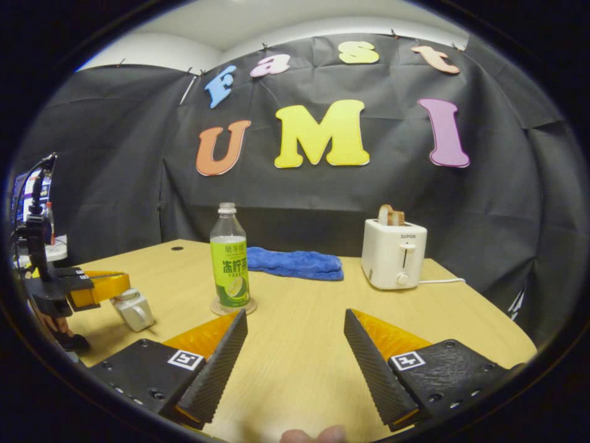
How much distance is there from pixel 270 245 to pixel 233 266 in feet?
1.576

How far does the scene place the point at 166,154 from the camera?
1.073 meters

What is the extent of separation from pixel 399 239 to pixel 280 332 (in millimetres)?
316

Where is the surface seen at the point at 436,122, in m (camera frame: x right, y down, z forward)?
(0.498, -0.403, 0.477)

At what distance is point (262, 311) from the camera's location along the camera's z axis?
33.8cm

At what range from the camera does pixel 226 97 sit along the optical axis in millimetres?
907

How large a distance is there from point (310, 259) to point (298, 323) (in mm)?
291

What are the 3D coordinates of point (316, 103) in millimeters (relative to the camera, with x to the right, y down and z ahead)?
(87, -569, 690)

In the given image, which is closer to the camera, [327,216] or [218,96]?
[327,216]

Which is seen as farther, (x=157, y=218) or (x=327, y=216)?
(x=157, y=218)

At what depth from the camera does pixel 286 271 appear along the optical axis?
530 mm

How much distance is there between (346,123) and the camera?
638 millimetres

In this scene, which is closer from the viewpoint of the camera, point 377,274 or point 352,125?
point 377,274

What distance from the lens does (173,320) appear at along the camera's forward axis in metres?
0.261

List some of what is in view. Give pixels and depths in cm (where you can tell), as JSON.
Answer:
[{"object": "pale teapot lid", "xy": [129, 294]}, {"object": "wooden table", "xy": [303, 295], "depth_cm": 40.6}, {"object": "white toaster", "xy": [394, 252], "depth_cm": 38.6}, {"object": "folded blue cloth", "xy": [297, 263], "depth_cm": 55.7}, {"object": "uncapped clear water bottle", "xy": [230, 259]}, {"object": "round coaster", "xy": [252, 306], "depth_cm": 34.5}]

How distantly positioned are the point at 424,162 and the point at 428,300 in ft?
1.595

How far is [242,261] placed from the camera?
320 millimetres

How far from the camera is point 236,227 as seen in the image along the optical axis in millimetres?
328
